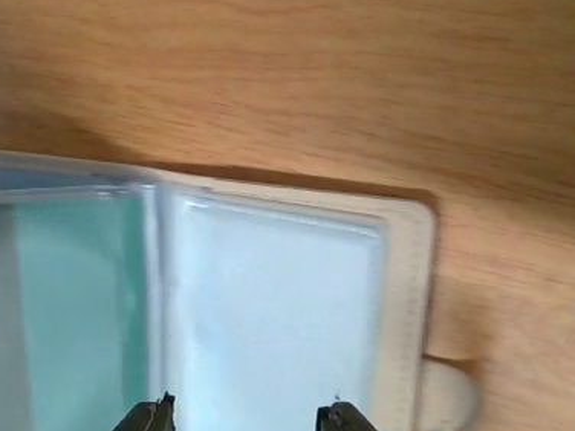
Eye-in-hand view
- the surface at (428, 81) depth value: 13.7 cm
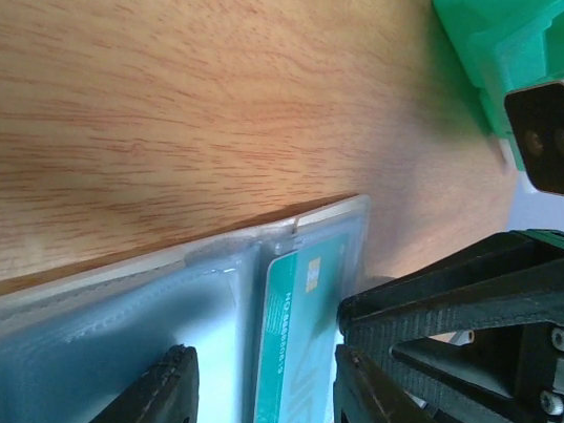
- the surface at (447, 195) depth value: 28.8 cm
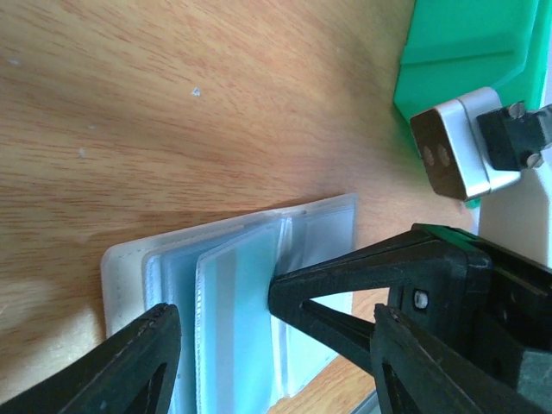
- the surface at (542, 181) depth value: 12.2 cm
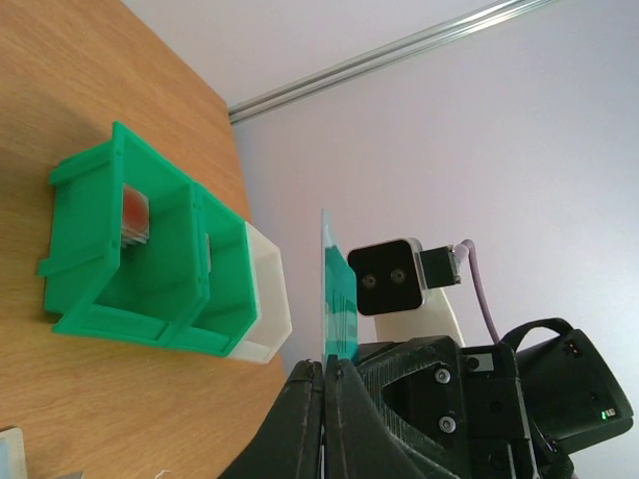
- the surface at (539, 86) depth value: 74.7 cm
